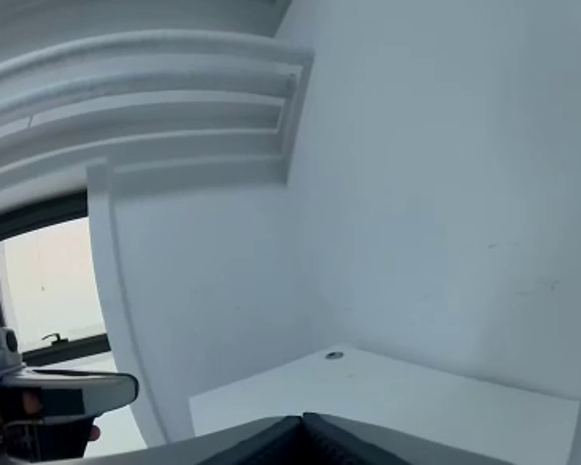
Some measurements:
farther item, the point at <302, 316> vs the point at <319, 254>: point at <302, 316>
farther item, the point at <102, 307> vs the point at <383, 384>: point at <102, 307>
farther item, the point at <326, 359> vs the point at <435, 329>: point at <326, 359>
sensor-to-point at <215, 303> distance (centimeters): 114.8
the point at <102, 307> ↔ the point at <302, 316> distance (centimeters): 103.3
